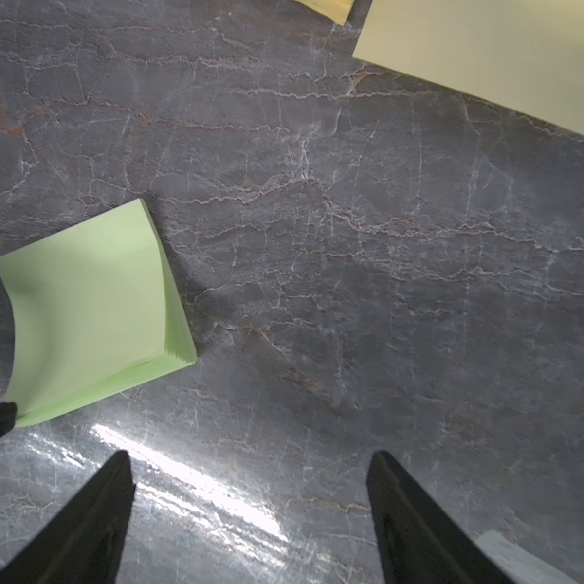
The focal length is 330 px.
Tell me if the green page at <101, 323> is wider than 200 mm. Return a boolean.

False

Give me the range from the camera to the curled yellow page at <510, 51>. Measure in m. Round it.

The camera is 0.15 m from the curled yellow page at <510, 51>.

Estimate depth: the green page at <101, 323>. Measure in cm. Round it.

The depth is 15 cm.

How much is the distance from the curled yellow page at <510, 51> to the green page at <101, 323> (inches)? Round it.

Just about 9 in.

